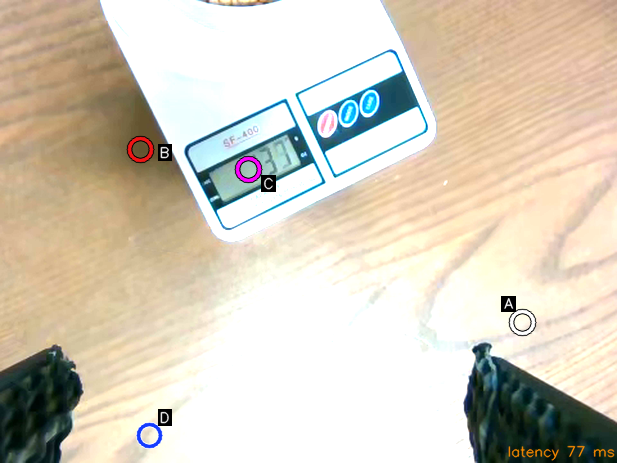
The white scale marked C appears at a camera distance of twenty-four centimetres.
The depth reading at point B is twenty-five centimetres.
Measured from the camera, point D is twenty-five centimetres away.
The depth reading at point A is twenty-eight centimetres.
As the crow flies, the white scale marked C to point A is twenty centimetres.
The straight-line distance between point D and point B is eighteen centimetres.
